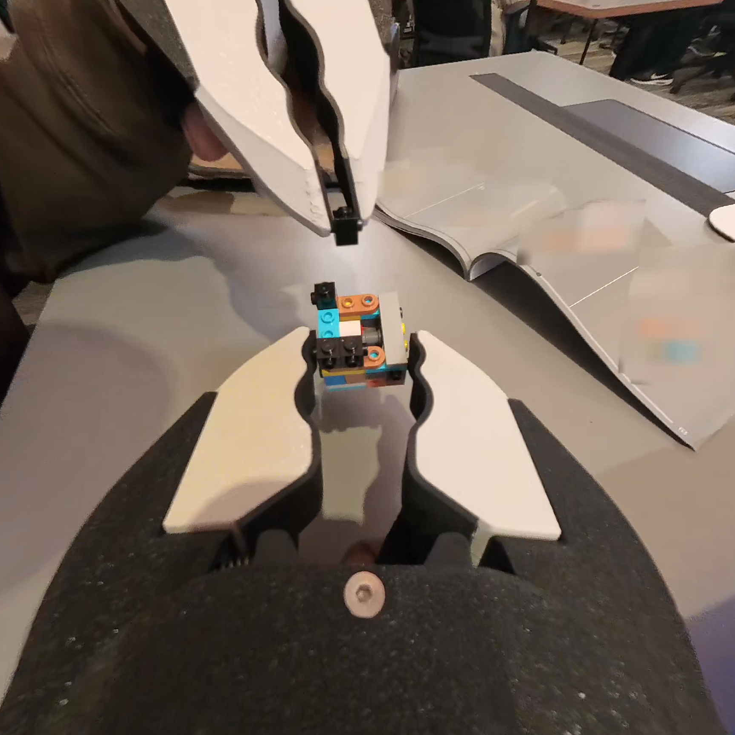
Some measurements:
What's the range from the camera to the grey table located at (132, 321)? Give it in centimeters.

25.5 cm

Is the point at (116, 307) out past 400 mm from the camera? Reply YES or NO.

NO

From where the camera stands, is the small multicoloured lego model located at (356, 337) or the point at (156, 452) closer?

the point at (156, 452)

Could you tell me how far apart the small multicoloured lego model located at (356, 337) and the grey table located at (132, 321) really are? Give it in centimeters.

22.0 cm

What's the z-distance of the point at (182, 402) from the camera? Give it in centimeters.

21.3 cm

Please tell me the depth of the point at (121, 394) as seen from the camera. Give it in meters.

0.218 m

